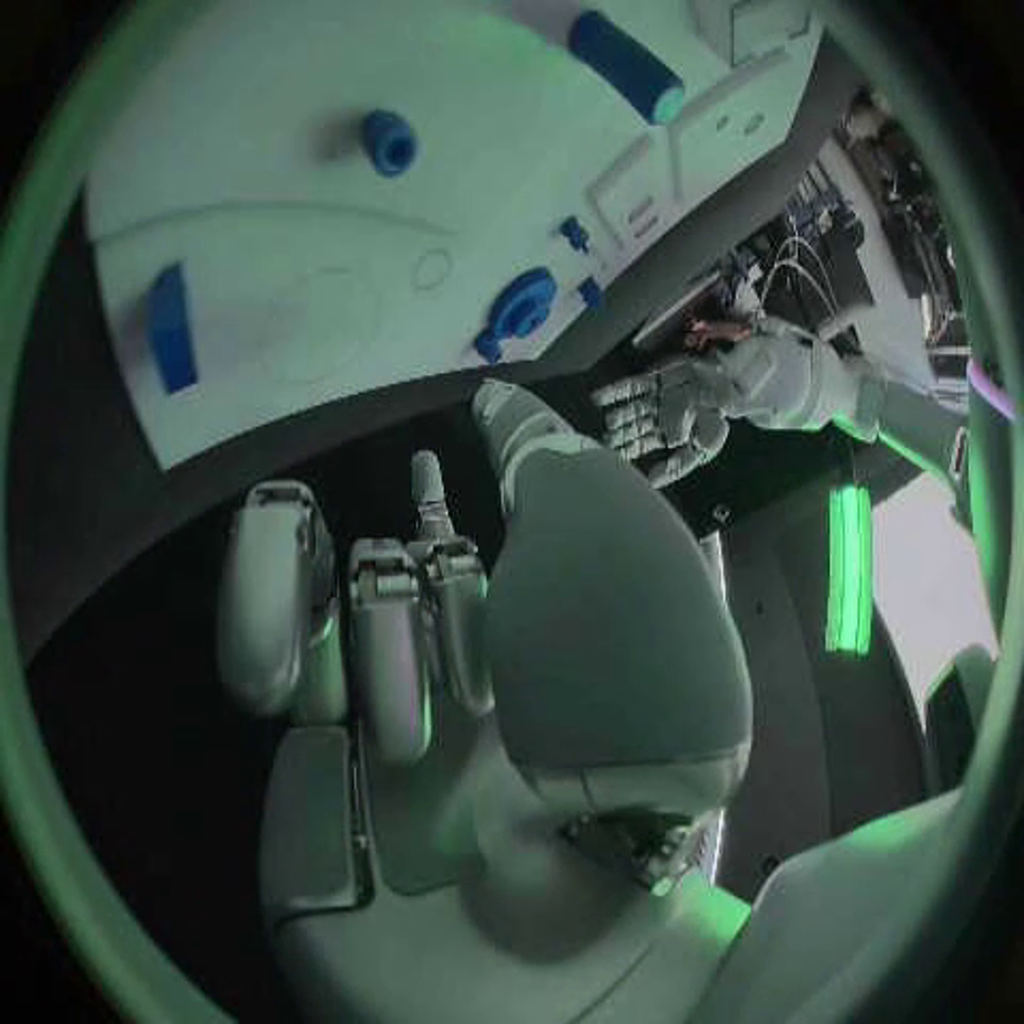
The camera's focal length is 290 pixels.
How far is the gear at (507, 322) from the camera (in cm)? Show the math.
Actual span ≈ 7.6 cm
Opposite edges: (478, 352), (552, 278)
Span in the image = √((552 − 478)² + (352 − 278)²) = 105 px
Depth = focal length × actual span ÷ span in the image = 290 × 7.6 ÷ 105 = 21.0 cm
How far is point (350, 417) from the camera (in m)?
0.21
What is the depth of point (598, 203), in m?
0.14
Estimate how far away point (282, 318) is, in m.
0.09
